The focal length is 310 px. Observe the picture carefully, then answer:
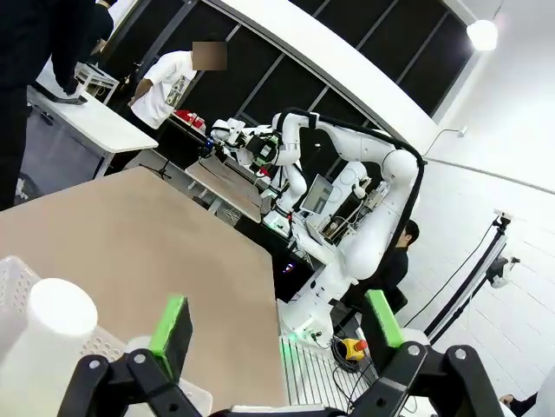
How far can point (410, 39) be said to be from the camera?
13.238 feet

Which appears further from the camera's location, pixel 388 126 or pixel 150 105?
pixel 388 126

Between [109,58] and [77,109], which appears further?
[109,58]

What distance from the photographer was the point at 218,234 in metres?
1.004

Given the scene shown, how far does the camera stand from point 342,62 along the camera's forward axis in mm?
4034

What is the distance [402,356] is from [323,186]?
117.95 inches

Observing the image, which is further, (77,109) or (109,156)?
(109,156)

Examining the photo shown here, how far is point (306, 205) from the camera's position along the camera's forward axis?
303.3cm

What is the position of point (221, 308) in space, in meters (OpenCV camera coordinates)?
(-0.116, 0.200, 0.639)

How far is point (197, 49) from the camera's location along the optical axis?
88.48 inches

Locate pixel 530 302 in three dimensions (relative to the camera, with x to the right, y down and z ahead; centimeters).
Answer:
(196.9, 68.4, 179.7)

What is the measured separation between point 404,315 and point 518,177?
6.194ft

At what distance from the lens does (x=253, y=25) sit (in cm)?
399.2

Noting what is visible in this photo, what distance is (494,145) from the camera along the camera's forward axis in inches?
119.62

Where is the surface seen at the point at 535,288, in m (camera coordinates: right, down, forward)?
(2.031, 0.583, 1.813)

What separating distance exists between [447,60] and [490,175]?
96.53 inches

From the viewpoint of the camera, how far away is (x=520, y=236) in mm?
2203

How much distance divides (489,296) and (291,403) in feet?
7.811

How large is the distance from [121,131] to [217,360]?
3.931 ft

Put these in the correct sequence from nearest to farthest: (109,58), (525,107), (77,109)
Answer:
(77,109) < (525,107) < (109,58)

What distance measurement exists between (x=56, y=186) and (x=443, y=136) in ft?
16.020

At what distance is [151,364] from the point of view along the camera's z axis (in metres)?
0.091

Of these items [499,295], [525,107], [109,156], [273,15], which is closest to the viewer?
[109,156]
